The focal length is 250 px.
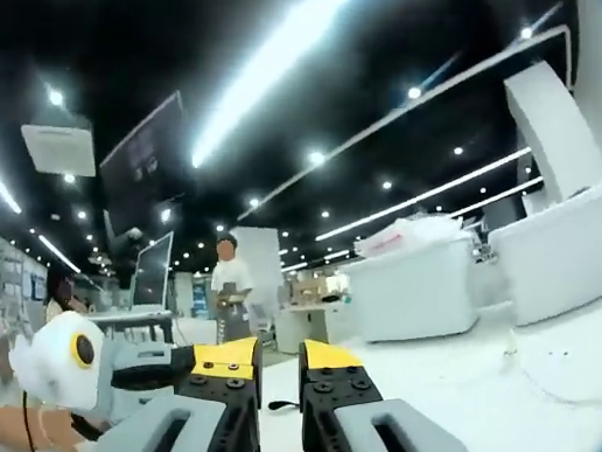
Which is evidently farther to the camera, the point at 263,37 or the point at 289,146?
the point at 289,146

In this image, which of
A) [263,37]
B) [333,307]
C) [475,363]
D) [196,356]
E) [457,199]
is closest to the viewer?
[196,356]

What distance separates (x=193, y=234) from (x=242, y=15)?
4.762 metres

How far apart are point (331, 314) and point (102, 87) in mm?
3735

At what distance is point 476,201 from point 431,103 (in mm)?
3430

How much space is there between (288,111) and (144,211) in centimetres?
238.0

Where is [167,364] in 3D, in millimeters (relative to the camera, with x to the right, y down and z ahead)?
(-110, 117, 160)

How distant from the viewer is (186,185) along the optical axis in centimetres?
68.7

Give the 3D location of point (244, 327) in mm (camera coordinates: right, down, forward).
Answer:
(-116, 214, 477)

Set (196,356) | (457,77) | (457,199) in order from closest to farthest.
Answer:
(196,356), (457,77), (457,199)

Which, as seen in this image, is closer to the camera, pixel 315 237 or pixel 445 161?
pixel 445 161

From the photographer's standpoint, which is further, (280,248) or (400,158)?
(280,248)

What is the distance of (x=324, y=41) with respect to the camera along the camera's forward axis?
1.827 meters

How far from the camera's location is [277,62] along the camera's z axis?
5.364 feet

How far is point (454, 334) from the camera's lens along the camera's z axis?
0.545 metres

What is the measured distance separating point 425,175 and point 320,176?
208.7 centimetres

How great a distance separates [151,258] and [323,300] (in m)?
3.656

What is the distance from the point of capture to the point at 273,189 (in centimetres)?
431.6

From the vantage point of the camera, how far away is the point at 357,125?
9.879 feet

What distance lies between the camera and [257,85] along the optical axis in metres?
1.861

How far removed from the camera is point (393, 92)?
2.461 metres

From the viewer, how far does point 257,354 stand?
0.300 feet

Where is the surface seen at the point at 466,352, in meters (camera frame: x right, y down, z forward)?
(0.358, 0.270, 0.391)
